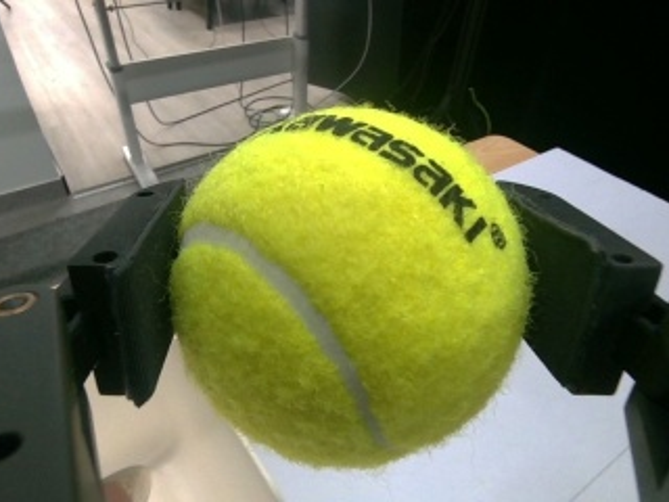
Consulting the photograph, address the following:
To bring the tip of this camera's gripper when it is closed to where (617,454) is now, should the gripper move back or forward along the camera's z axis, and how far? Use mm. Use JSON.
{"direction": "forward", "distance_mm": 222}

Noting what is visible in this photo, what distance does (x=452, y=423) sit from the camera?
69 mm

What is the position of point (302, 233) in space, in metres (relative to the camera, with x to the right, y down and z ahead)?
(-0.004, -0.002, 0.057)

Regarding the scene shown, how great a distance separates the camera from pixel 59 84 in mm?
2344

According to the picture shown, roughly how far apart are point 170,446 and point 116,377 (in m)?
0.25

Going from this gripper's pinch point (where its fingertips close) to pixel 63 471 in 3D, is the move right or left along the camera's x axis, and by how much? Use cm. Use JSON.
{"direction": "left", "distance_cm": 2.6}

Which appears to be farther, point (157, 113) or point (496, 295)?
point (157, 113)

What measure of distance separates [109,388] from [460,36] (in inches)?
65.13

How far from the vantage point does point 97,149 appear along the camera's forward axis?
186.2 cm

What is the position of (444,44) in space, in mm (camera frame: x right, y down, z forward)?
(380, -718, 1599)

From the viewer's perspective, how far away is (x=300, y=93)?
202.1 cm

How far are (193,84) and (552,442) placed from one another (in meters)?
1.71

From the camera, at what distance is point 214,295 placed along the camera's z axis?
0.06 metres

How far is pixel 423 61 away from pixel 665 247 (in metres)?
1.38

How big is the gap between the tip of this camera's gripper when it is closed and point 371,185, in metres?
0.05

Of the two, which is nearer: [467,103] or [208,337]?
[208,337]

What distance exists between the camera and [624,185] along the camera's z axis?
23.91 inches

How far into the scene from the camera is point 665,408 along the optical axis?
0.238 feet

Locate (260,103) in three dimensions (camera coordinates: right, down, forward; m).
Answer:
(-0.382, -0.752, 2.293)

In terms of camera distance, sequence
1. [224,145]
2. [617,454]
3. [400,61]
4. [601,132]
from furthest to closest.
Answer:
1. [224,145]
2. [400,61]
3. [601,132]
4. [617,454]

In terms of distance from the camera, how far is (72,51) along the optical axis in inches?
107.31

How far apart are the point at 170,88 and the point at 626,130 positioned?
1.45 meters

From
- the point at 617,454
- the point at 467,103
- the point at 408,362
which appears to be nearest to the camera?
the point at 408,362

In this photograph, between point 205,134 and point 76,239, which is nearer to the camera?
point 76,239

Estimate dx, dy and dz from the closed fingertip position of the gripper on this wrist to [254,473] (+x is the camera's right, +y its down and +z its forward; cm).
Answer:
(-5.0, 14.7, 17.9)

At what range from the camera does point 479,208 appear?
0.06 meters

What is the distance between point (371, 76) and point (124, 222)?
2.02m
